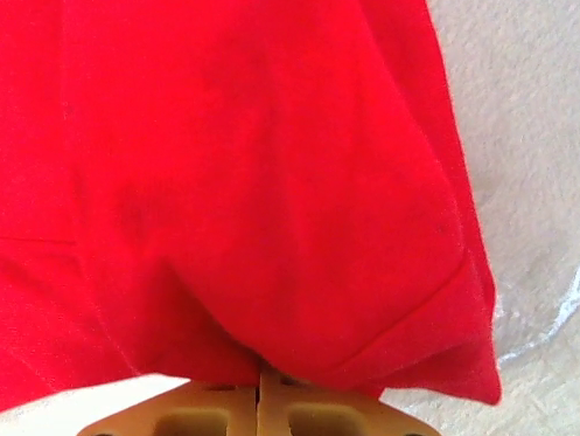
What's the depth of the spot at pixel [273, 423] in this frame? 6.7 cm
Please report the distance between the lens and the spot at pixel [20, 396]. 10.8 cm
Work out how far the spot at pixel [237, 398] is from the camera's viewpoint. 7.5 cm
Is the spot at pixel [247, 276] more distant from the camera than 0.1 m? no
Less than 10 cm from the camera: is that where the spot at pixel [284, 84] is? yes
